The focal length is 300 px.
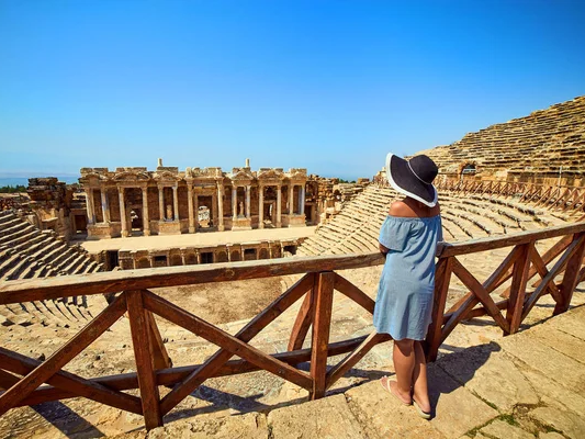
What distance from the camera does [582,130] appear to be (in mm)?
18908

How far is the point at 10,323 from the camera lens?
21.7 feet

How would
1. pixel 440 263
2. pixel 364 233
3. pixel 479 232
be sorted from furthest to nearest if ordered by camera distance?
pixel 364 233 > pixel 479 232 > pixel 440 263

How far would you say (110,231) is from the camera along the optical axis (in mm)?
22642

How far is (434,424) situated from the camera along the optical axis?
2.10 meters

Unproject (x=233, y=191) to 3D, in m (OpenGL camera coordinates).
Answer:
(-5.18, 2.41, -25.37)

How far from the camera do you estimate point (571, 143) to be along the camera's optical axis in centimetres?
1775

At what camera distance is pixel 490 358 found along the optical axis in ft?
9.34

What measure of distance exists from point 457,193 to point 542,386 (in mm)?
18110

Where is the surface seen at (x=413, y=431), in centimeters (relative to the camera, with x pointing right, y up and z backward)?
(80, -142, -202)

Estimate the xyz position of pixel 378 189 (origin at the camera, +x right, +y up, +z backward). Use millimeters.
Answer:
(6978, 2470, -24680)

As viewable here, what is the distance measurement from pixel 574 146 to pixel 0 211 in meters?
31.2

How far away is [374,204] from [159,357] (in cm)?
2005

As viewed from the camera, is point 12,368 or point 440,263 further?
point 440,263

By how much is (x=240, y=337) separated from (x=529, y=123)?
108ft

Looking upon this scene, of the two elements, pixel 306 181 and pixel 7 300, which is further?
pixel 306 181

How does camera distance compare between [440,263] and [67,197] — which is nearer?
[440,263]

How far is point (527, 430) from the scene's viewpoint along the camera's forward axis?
6.81 ft

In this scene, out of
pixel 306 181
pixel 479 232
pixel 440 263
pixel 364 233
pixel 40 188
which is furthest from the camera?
pixel 306 181

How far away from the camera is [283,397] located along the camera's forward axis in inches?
98.9

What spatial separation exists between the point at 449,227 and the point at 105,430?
513 inches

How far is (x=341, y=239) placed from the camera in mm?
18338

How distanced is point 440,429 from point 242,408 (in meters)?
1.45
